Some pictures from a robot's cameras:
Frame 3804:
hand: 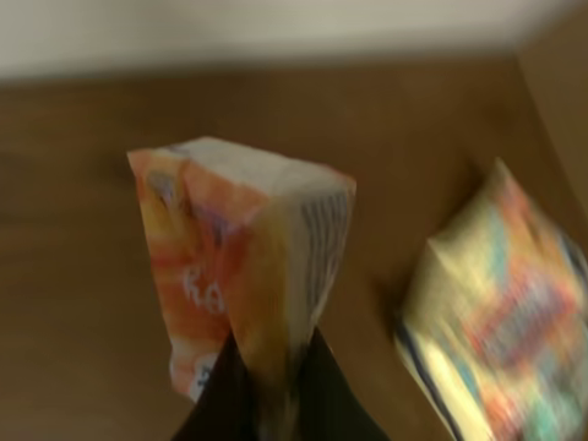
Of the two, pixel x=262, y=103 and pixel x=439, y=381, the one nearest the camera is pixel x=439, y=381.
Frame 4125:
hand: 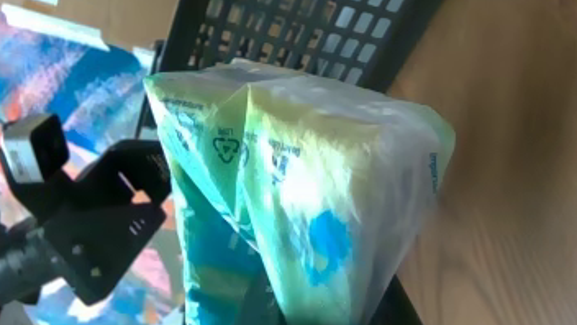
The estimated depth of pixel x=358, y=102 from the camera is 89mm.
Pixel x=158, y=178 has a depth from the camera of 468mm.
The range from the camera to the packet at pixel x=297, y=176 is 77mm.
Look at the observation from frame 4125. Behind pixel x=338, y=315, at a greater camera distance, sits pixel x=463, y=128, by 397mm.
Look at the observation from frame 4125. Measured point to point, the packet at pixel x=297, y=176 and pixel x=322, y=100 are 16mm apart.
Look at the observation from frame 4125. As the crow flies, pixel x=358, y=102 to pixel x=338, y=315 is 35mm.
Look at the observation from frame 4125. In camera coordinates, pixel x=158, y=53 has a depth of 603mm.
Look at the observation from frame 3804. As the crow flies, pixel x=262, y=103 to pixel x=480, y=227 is 218mm.
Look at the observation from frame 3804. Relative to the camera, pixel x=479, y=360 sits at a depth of 302mm.
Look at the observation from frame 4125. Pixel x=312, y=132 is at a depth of 76mm.
